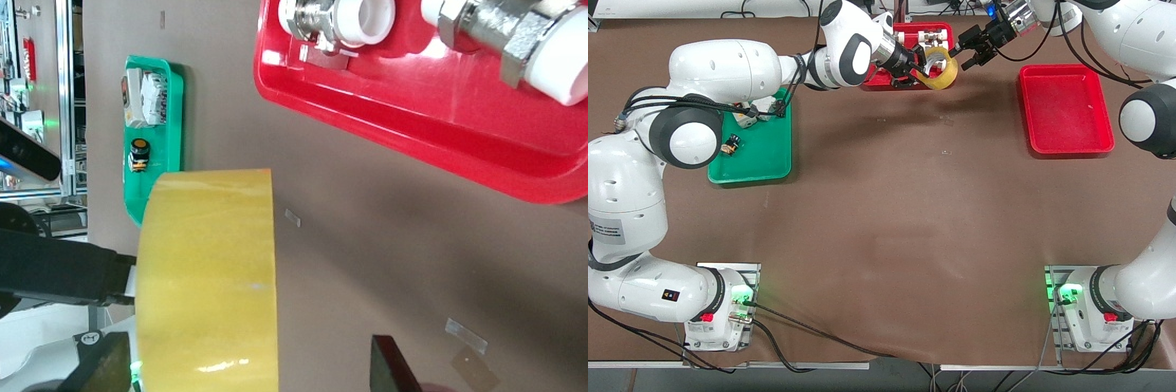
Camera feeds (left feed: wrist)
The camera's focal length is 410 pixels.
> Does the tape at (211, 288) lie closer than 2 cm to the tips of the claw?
nope
